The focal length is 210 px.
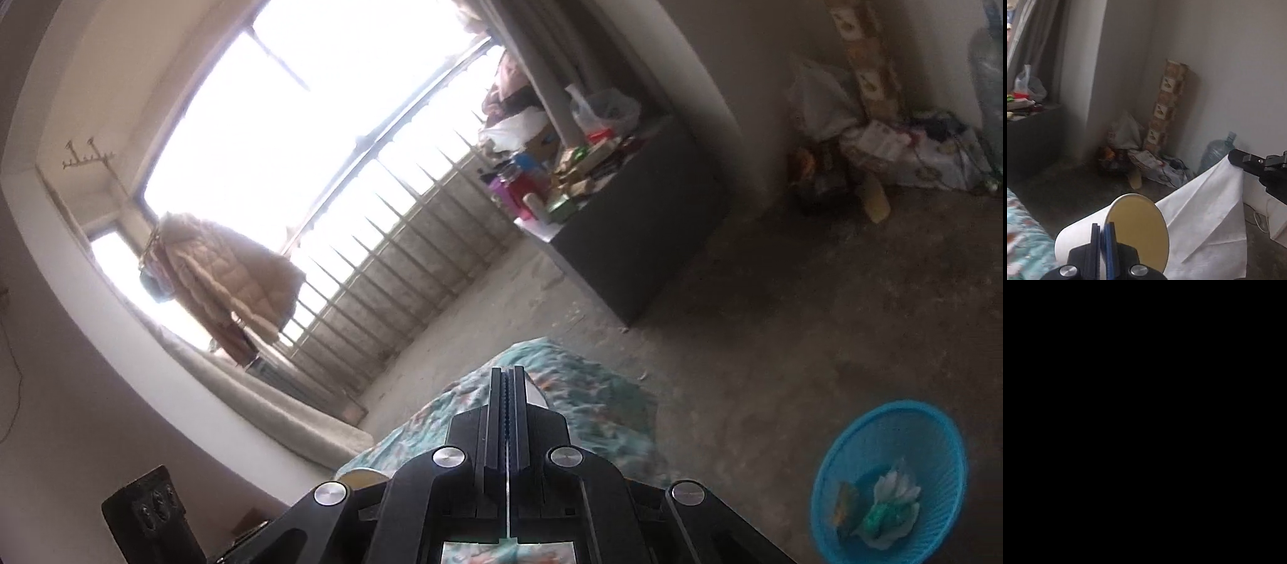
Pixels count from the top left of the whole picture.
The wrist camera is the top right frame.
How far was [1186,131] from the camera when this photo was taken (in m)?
1.64

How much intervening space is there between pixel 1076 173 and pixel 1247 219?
1281 mm

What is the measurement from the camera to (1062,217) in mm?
916

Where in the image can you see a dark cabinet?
(1010,144)

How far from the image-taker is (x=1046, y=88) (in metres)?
1.26

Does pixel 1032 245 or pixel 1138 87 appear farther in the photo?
pixel 1138 87

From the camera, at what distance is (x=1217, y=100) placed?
1.48 meters

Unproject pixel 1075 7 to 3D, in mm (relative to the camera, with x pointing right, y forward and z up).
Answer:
(-372, 1064, 848)

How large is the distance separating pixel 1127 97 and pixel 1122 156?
50.1 centimetres

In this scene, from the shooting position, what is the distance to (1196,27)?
54.65 inches

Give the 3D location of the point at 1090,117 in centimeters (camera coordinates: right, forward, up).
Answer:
(-34.8, 128.2, 14.4)

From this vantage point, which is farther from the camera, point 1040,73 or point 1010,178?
point 1040,73

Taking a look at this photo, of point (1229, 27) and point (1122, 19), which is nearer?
point (1122, 19)

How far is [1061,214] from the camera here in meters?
0.93

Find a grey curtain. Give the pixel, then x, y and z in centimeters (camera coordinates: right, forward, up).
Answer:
(1034, 19), at (-59.4, 96.7, 75.7)

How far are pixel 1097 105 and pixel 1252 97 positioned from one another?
1.09m

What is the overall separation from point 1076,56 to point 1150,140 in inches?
30.78

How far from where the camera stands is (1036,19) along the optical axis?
0.98 m

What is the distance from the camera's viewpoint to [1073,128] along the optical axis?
1.33m
